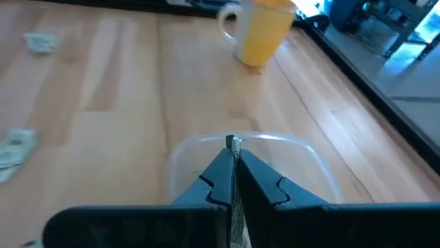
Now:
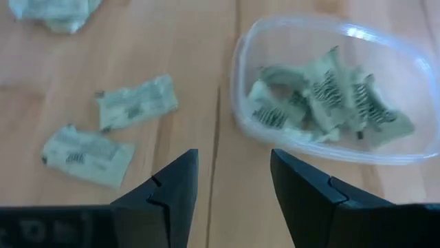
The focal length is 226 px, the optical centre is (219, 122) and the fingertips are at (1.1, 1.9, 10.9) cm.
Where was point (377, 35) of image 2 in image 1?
[278, 137]
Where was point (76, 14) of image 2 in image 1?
[8, 164]
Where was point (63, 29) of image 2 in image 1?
out of view
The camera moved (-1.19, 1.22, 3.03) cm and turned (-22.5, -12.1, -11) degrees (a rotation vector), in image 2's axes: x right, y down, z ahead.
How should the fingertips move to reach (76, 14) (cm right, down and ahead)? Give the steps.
Same point in image 1: (8, 164)
Lens distortion: small
With the camera's turn undone = (8, 164) rotated by (22.5, 12.1, 11) degrees = (83, 42)
Parallax in y = 42 − 14 = 28 px
Pixels from centre = 42 − 122 = -80 px
Depth = (focal length × move down − pixels from centre × move ahead) / parallax = (226 × 1.22 − (-80) × 3.03) / 28 = (275.72 − (-242.4)) / 28 = 518.12 / 28 = 18.5 cm
Right of the camera ≈ -11.9 cm
Down from the camera ≈ -9.0 cm
From the fingertips = (right, down, depth) − fingertips = (-11.9, -9.0, 18.5) − (1.1, 1.9, 10.9) = (-13.0, -10.9, 7.6) cm
Is that point where the fingertips would close? no
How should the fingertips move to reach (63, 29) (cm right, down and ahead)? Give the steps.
Same point in image 1: out of view, so can't triangulate
Depth ≈ 17.9 cm
Right of the camera ≈ -12.5 cm
Down from the camera ≈ -7.5 cm
From the fingertips = (right, down, depth) − fingertips = (-12.5, -7.5, 17.9) − (1.1, 1.9, 10.9) = (-13.6, -9.4, 7.0) cm
Is that point where the fingertips would close? no
